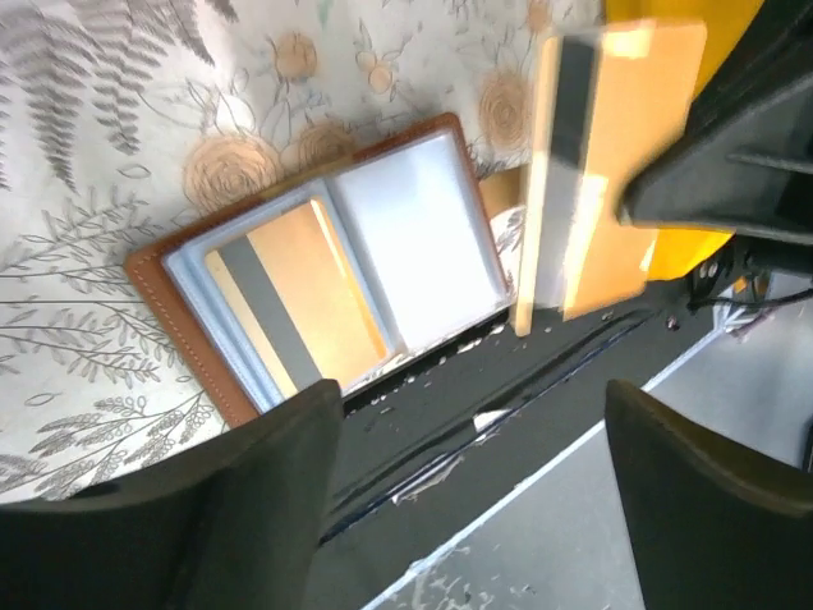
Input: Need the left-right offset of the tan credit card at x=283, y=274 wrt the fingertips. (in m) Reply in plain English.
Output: Just about 0.082m left.
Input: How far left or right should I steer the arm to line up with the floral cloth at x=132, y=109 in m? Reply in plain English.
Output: I'd say 0.123m left.
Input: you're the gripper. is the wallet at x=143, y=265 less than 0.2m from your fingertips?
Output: yes
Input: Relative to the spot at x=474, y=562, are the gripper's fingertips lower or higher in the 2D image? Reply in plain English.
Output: The gripper's fingertips are higher in the 2D image.
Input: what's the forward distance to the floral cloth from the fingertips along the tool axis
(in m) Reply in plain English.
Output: 0.099m more.
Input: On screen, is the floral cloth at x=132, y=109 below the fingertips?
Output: No.
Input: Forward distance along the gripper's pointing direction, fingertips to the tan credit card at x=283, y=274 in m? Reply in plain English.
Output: About 0.078m.
